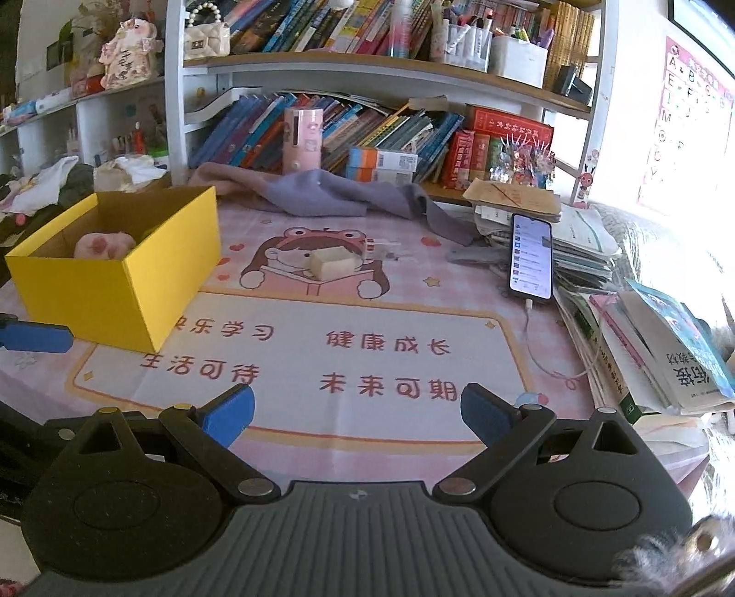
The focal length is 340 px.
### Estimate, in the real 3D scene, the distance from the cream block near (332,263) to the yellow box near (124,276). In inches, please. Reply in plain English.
distance from the cream block near (332,263) to the yellow box near (124,276) is roughly 10.5 inches

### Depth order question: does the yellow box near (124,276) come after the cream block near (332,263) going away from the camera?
No.

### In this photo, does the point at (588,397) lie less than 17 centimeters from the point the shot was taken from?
No.

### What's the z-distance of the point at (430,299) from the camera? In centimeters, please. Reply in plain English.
Relative to the camera, the point at (430,299) sits at a depth of 45.2 centimeters.

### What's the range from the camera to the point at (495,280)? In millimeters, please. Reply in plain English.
In this image, the depth of the point at (495,280) is roughly 508 millimeters.

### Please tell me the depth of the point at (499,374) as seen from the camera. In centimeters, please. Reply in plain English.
The z-distance from the camera to the point at (499,374) is 34.8 centimeters.

